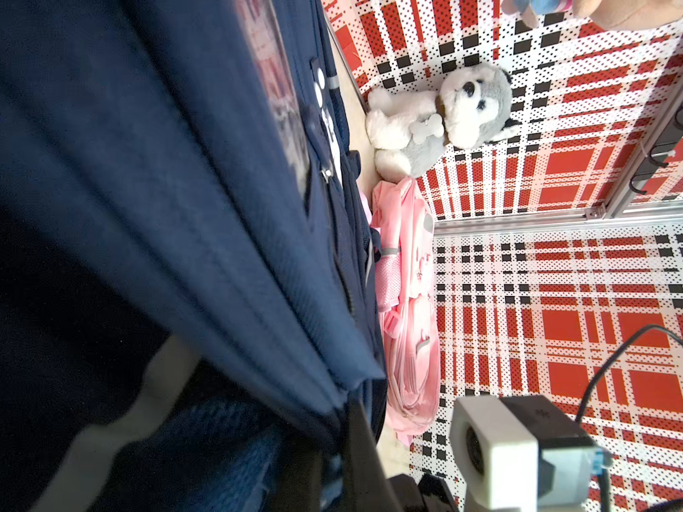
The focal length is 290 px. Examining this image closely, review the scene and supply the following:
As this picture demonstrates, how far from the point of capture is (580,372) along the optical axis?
667mm

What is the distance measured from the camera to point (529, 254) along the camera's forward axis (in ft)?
2.586

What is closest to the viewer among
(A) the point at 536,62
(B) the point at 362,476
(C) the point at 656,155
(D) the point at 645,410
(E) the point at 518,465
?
(B) the point at 362,476

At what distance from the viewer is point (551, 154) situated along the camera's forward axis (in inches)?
23.88

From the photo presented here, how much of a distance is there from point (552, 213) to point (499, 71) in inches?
19.06

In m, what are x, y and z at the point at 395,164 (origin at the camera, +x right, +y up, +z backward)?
(0.094, 0.148, -0.503)

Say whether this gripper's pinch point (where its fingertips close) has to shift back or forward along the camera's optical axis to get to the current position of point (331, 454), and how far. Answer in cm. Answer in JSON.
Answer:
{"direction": "back", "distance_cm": 1.8}

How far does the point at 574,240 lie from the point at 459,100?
22.32 inches

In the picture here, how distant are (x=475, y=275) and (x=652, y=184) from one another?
0.389 metres

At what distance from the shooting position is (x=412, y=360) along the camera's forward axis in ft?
1.580

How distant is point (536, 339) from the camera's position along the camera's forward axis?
720 millimetres

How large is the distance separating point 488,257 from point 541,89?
1.433ft

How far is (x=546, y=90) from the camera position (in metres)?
0.485

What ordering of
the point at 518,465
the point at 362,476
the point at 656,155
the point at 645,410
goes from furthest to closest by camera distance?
the point at 645,410 > the point at 656,155 > the point at 518,465 > the point at 362,476

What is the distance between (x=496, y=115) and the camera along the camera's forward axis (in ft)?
1.420

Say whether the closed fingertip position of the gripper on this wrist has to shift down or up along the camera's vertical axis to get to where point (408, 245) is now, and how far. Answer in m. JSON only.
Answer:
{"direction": "up", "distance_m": 0.064}

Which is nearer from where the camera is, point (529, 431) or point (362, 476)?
point (362, 476)

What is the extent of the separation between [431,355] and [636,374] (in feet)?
1.367

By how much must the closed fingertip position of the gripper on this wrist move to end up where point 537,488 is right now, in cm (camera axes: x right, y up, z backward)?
(8.4, -4.0, -2.6)

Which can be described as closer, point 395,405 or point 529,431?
point 529,431

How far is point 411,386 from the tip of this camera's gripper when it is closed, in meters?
0.435

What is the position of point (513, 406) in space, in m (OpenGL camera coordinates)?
(0.082, -0.068, -0.142)

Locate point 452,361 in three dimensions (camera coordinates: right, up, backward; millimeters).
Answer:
(292, -261, -776)

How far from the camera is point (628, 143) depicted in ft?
1.822

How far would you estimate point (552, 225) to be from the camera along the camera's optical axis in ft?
2.527

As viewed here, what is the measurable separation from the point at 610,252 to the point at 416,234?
589 mm

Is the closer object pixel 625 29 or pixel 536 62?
pixel 625 29
